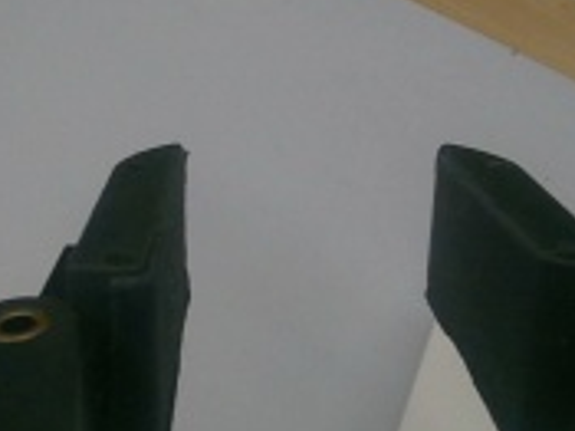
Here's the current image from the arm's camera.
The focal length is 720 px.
sensor-to-surface at (336, 129) distance: 32.8 centimetres.
estimated depth of the surface at (41, 146): 31.5 centimetres.
farther one between the surface at (537, 360) and the surface at (504, 24): The surface at (504, 24).
3D dist the surface at (533, 166) to the surface at (537, 360): 25.6 centimetres.
the surface at (336, 129)–the surface at (504, 24) distance: 13.7 centimetres.
depth at the surface at (497, 343): 8.3 centimetres.
